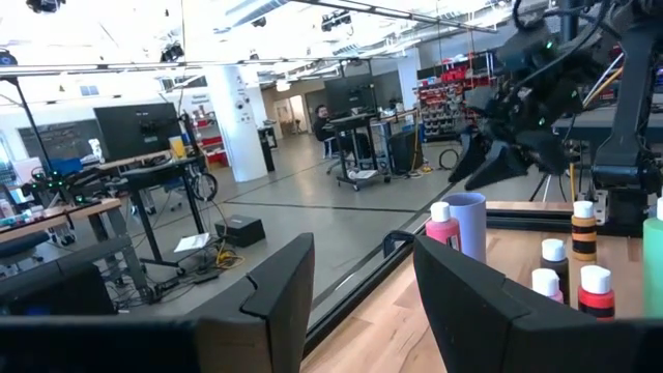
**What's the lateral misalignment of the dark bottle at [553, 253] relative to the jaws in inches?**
11.1 to the right

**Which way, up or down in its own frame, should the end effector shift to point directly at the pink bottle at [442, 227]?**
down

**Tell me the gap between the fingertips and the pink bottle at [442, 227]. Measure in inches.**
16.0

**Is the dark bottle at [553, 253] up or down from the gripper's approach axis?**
down

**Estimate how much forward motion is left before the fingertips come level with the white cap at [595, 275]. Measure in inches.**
8.7

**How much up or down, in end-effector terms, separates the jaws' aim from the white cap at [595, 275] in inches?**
6.4 down

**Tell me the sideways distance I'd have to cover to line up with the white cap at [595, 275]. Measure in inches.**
11.1 to the right

